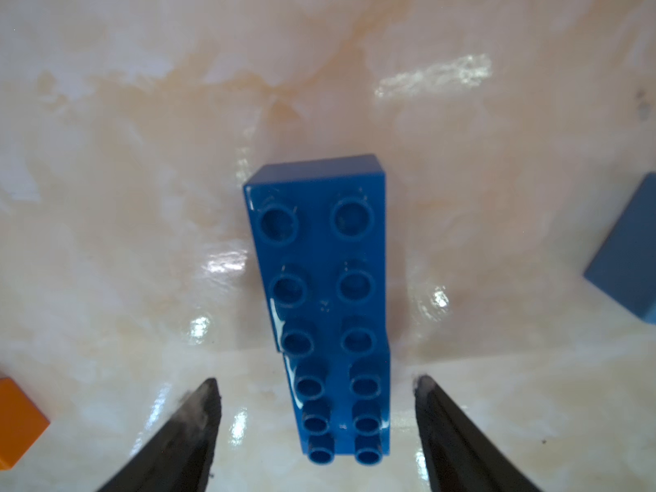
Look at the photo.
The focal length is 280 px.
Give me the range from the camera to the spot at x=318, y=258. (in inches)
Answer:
Approximately 2.7 in.
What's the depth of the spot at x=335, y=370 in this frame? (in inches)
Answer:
About 3.2 in.
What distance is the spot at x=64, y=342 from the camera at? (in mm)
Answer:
110 mm, roughly.
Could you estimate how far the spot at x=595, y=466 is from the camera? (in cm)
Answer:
About 13.3 cm.
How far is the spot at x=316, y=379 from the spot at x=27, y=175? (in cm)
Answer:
roughly 10.7 cm
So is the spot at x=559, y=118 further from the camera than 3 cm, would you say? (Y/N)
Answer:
Y.
